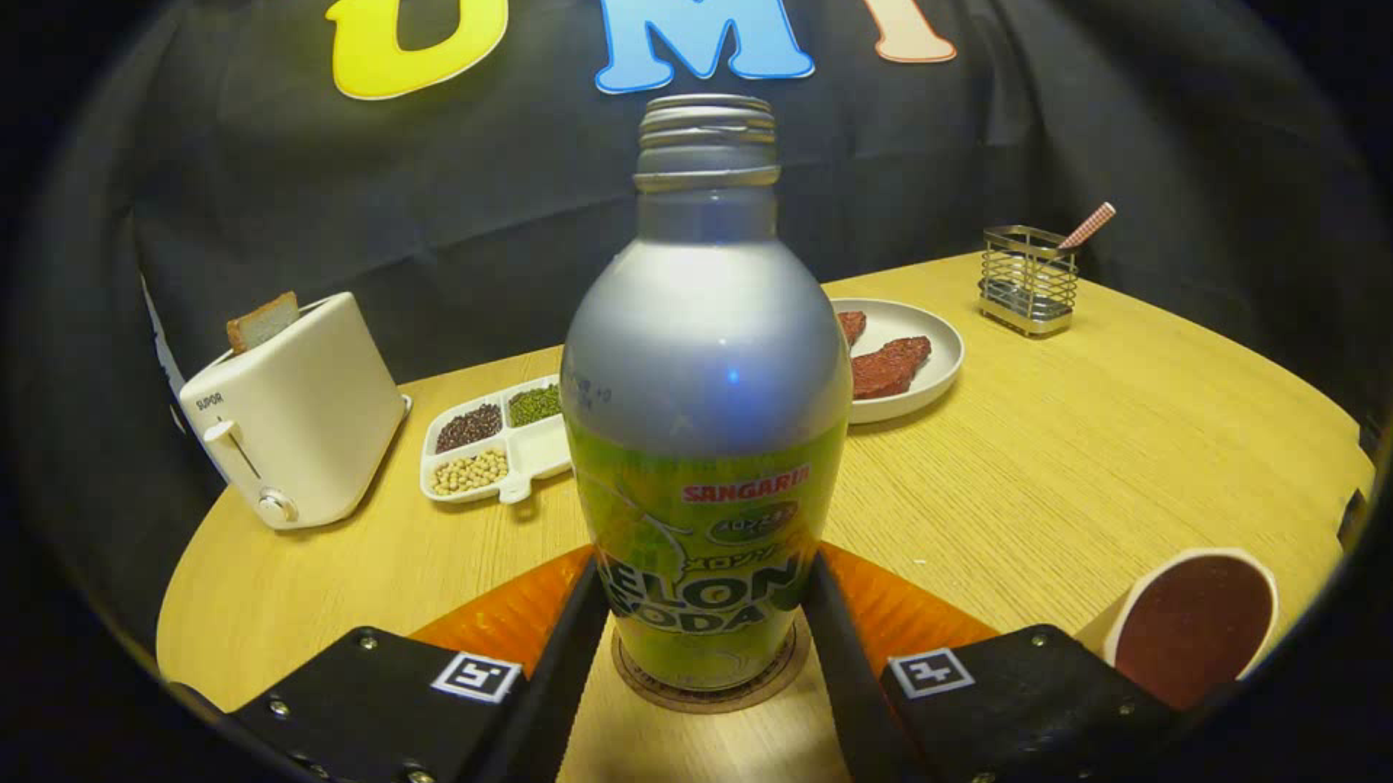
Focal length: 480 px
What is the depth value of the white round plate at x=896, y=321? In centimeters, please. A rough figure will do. ~39 cm
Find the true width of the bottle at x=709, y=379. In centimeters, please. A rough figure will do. ~5 cm
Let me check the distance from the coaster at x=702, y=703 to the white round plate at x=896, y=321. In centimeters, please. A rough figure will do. ~36 cm
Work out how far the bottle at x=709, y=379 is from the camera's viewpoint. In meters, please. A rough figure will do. ~0.08 m
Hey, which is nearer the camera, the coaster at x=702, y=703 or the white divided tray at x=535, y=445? the coaster
